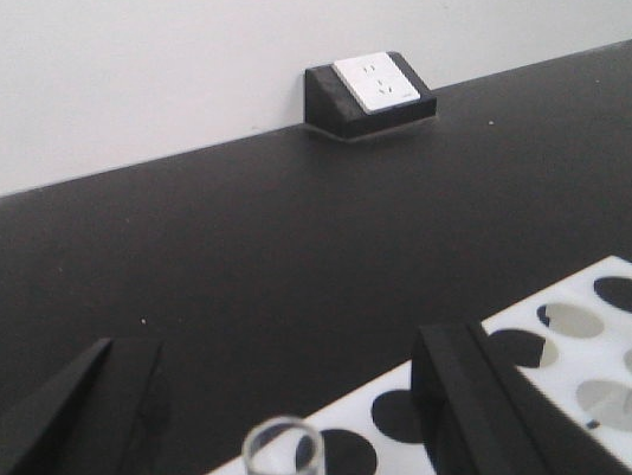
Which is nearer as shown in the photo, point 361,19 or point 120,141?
point 120,141

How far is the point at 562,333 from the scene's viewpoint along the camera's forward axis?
0.236 meters

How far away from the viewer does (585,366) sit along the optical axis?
8.26 inches

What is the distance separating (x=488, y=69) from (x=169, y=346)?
29.52 inches

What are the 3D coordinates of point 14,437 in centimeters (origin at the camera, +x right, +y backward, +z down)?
(-4.2, -8.0, 2.8)

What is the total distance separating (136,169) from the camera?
0.616m

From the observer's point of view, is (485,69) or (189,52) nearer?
(189,52)

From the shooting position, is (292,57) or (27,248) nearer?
(27,248)

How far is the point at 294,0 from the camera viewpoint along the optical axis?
67.3 centimetres

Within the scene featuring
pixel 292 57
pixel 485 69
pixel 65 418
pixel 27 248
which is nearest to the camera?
pixel 65 418

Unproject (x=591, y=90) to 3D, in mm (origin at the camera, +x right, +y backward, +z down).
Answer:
(386, -841, -207)

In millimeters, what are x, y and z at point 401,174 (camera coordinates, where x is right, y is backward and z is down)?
(88, -600, -64)

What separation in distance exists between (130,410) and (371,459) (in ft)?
0.355

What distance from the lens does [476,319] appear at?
0.389m

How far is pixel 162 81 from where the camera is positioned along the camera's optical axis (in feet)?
2.016

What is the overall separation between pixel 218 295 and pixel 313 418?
0.236 metres

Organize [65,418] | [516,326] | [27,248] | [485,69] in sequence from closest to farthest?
[65,418], [516,326], [27,248], [485,69]

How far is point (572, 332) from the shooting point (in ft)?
0.771

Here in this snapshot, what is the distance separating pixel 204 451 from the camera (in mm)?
294

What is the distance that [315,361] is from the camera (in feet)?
1.157

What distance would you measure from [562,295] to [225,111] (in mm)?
507

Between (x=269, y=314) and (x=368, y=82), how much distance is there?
0.421 m

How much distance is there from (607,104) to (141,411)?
2.710 feet
